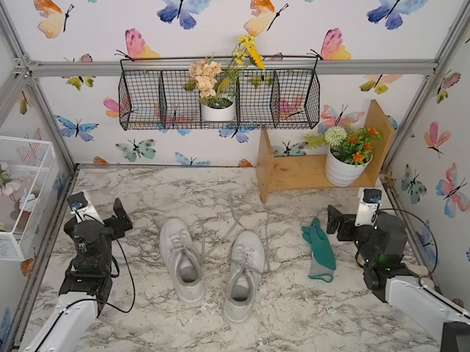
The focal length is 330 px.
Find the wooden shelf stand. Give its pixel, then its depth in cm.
(276, 173), 113.0 cm
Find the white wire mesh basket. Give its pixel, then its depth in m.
(14, 180), 0.766 m
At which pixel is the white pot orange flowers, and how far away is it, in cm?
(349, 152), 99.9 cm
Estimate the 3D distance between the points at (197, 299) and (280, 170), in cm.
51.5
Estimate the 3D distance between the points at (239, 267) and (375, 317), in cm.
39.2
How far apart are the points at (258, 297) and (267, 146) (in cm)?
43.7
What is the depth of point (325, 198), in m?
1.14
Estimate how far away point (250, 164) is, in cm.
125.1
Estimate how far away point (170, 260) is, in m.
0.92
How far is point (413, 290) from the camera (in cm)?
57.2
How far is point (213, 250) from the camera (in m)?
1.01
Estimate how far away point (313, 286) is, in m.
0.94
